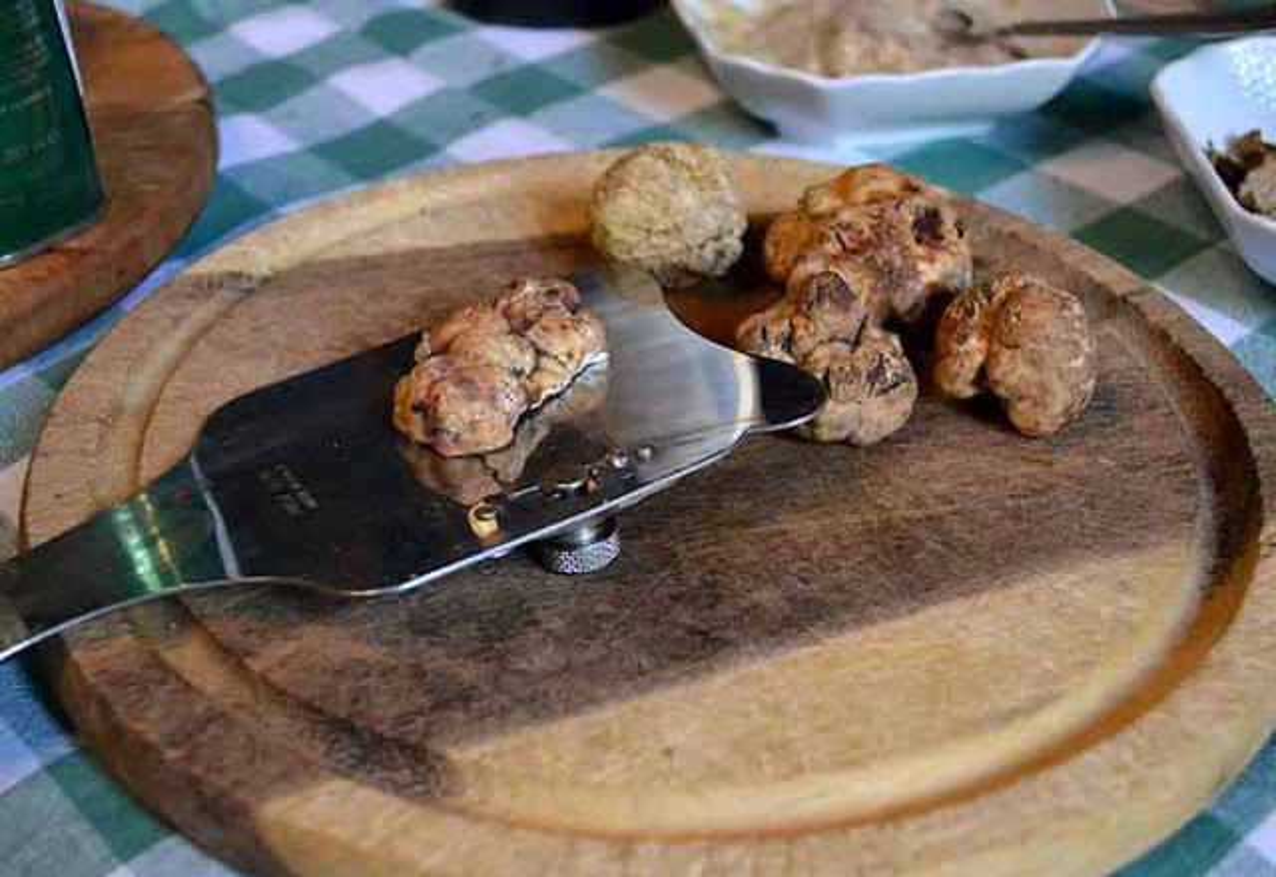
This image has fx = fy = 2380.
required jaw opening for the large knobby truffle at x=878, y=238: 0.043 m
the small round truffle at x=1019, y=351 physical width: 0.035 m
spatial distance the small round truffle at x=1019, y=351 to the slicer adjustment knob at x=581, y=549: 0.104 m
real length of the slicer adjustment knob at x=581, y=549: 0.017 m
